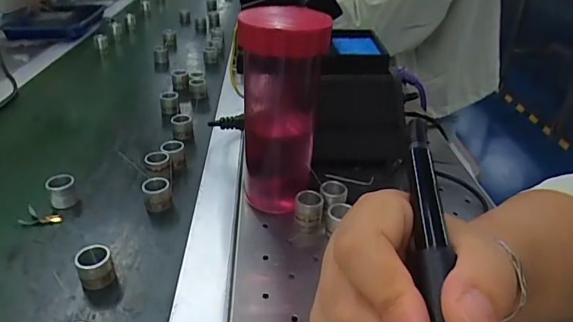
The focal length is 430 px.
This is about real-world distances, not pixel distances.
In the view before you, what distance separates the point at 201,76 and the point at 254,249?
0.41 m

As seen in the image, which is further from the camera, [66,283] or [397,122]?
[397,122]

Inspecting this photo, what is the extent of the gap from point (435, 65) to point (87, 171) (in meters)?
0.68

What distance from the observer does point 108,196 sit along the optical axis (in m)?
0.42

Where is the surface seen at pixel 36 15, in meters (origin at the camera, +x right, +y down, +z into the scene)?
(-0.615, -0.357, 1.051)

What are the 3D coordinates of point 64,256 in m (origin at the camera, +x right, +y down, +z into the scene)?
(-0.180, 0.077, 0.344)

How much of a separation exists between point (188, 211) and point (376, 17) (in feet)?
1.80

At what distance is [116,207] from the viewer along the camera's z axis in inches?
15.91

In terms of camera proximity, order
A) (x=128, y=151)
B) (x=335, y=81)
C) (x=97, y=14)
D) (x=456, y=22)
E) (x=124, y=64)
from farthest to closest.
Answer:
(x=97, y=14) → (x=124, y=64) → (x=456, y=22) → (x=128, y=151) → (x=335, y=81)

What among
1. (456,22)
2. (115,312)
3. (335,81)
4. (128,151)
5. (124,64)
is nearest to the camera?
(115,312)

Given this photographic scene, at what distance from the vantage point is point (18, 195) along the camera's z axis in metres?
0.41

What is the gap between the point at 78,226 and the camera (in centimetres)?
37.8

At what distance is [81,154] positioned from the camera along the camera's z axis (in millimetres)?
489

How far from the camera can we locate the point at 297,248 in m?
0.35

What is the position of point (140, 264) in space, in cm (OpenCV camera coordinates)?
(-11.5, 8.2, 33.7)

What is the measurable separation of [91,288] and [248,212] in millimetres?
143

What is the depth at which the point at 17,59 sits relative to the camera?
3.094ft

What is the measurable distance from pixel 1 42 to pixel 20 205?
28.27 inches

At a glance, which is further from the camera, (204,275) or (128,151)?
(128,151)

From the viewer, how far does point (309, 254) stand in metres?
0.35

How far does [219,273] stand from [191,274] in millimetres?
21

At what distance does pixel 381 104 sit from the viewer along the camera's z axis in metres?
0.45
